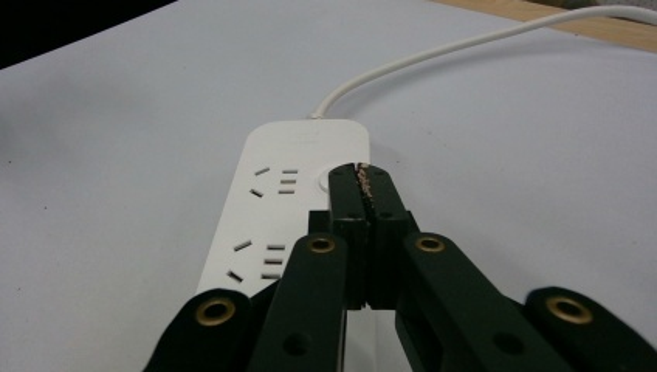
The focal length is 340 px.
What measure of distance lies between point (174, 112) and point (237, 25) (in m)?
0.15

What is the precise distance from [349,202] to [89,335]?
0.463 feet

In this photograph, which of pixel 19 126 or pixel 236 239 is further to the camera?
pixel 19 126

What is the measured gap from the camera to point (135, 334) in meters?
0.14

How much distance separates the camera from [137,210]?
0.19 m

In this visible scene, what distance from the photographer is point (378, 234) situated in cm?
7.7

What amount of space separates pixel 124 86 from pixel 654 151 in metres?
0.38

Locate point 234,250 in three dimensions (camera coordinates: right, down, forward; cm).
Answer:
(-3.7, 2.5, 13.4)

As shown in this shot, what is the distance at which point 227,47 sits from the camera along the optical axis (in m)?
0.32

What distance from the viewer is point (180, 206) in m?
0.19

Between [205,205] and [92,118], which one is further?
[92,118]

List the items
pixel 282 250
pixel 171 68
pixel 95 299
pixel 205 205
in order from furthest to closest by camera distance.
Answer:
pixel 171 68, pixel 205 205, pixel 95 299, pixel 282 250

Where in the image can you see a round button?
(323, 182)

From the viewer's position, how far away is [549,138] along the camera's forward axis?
20.0 centimetres

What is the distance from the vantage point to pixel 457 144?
0.20 meters

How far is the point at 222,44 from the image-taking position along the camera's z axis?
0.33 meters

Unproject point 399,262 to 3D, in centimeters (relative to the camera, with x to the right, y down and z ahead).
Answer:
(1.6, 1.7, 7.5)

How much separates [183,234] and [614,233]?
212mm
